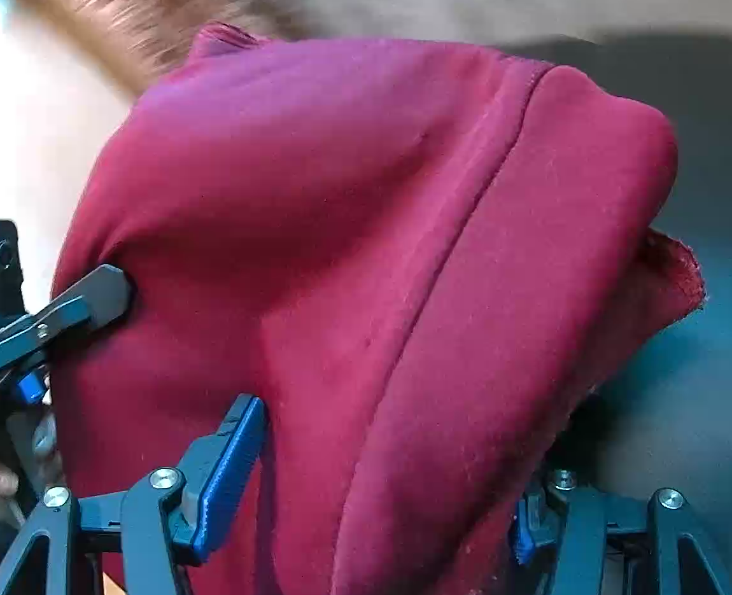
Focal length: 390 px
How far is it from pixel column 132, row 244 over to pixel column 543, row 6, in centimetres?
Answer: I'd say 50.7 cm.
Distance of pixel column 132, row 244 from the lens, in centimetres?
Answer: 13.0 cm from the camera.
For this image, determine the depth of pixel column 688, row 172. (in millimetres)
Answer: That's 187 mm.
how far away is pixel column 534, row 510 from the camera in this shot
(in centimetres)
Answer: I'd say 7.9 cm.
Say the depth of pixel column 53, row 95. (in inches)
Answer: It's 47.0 in away.
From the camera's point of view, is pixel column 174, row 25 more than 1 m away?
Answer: No.
